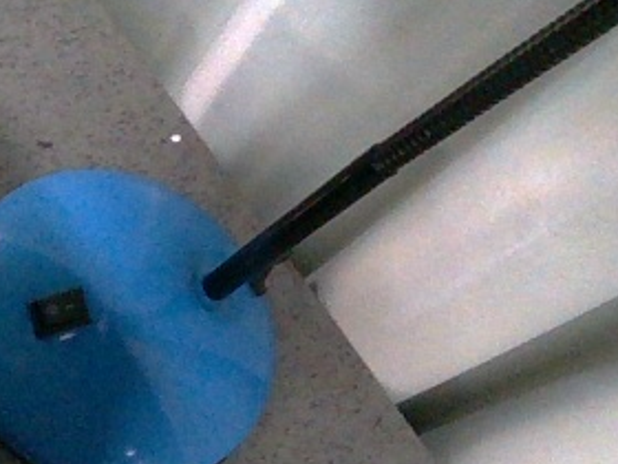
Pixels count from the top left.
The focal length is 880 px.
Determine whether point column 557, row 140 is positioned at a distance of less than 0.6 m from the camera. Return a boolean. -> true
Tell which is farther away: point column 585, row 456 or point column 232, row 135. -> point column 232, row 135
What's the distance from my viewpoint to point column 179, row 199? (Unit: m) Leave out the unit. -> 0.39
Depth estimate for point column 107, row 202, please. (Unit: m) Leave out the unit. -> 0.37
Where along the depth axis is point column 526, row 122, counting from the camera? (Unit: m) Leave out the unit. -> 0.34
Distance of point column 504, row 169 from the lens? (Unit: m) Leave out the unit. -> 0.34
